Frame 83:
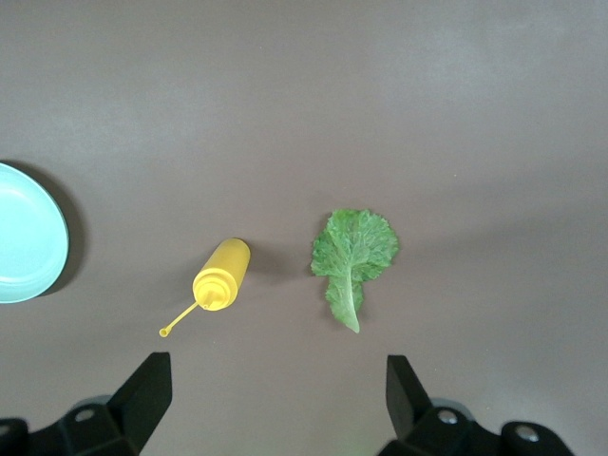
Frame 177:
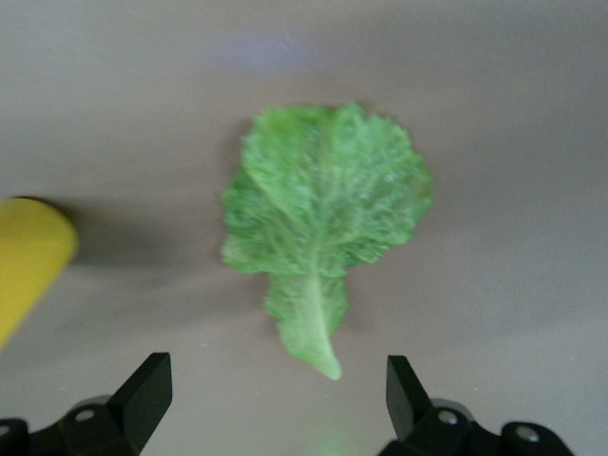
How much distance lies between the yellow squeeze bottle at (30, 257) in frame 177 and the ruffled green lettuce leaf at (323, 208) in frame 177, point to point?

148mm.

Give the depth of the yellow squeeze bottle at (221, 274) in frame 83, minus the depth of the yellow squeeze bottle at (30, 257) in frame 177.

206mm.

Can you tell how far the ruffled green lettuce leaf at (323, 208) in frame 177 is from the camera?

200mm.

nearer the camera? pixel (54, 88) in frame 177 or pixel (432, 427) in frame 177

Pixel (432, 427) in frame 177.

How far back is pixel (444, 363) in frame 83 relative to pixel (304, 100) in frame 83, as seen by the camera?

93mm.

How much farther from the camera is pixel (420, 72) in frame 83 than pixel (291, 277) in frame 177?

259mm.

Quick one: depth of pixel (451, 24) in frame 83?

466mm.

